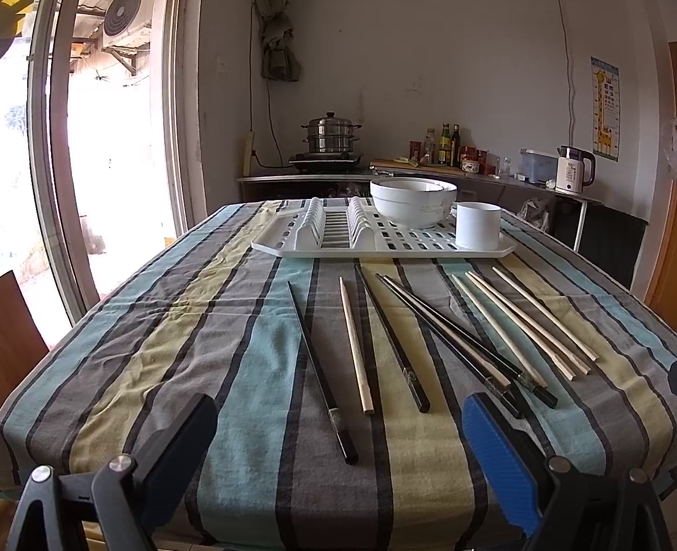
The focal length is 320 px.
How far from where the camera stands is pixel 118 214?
2.249 metres

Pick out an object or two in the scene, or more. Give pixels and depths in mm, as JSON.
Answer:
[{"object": "striped cloth", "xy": [218, 311], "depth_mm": 300}, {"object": "white cup", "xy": [477, 223], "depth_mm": 416}, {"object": "white drying rack tray", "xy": [291, 250], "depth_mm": 427}, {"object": "black chopsticks", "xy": [322, 371], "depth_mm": 220}]

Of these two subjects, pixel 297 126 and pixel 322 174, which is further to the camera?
pixel 297 126

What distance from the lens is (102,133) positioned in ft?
6.631

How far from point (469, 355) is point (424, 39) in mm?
1951

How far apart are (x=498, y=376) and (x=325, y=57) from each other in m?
1.980

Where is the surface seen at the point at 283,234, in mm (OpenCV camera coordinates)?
(-88, -66, 507)

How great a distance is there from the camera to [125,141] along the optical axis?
2.015 metres

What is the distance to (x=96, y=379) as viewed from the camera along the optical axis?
7.72 inches

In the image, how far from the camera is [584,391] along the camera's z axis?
0.600 feet

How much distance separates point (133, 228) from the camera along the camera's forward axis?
6.771ft

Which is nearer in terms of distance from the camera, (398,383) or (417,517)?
(417,517)

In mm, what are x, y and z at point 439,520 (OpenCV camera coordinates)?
(52, 121, 120)

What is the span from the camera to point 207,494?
0.126m

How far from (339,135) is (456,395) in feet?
5.030

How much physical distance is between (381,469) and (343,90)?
6.388ft

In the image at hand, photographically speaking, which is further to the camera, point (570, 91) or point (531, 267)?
point (570, 91)

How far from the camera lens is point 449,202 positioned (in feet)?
1.665
